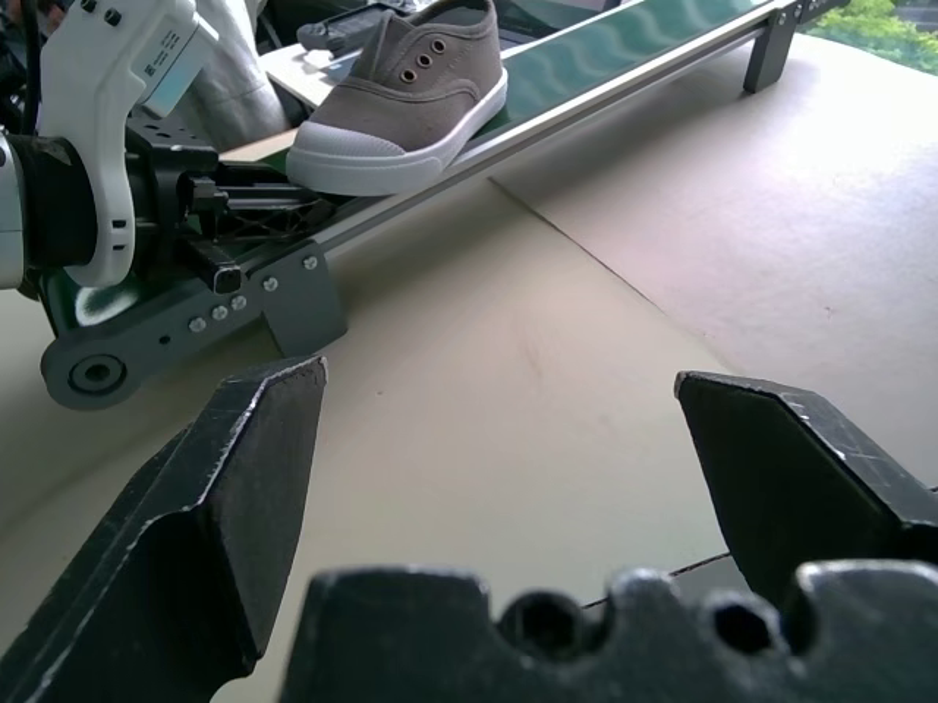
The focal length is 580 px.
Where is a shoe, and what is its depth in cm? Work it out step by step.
Position in the image: (405, 104)
Edge pixels: (355, 63), (464, 144)
Size in pixels = √((464 − 355)² + (144 − 63)²) = 136 px
Real size ≈ 6.7 cm
Depth = focal length × real size / size in pixels = 580 × 6.7 / 136 = 28.6 cm
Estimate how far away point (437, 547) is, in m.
0.226
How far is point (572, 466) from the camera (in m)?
0.243
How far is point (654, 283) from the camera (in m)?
0.325
